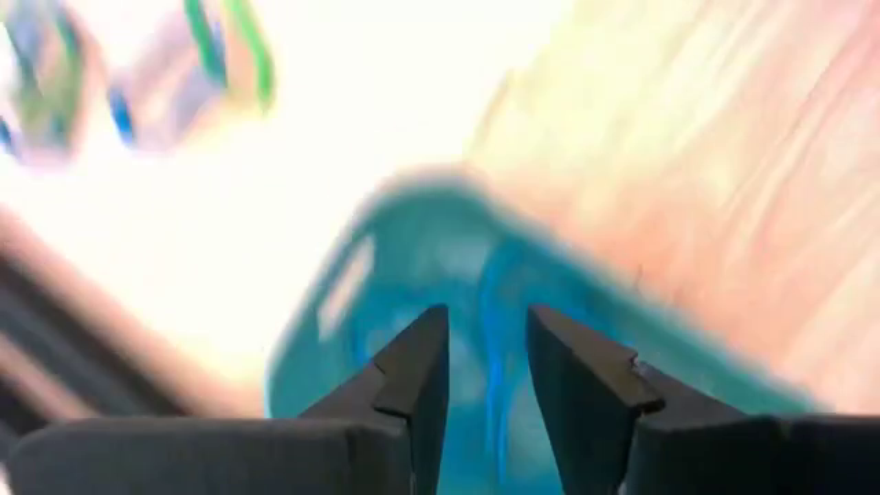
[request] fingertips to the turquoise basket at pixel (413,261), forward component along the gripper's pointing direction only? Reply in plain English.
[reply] About 74 mm, forward only.
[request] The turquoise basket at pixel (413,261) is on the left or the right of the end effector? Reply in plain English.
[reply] The turquoise basket at pixel (413,261)? left.
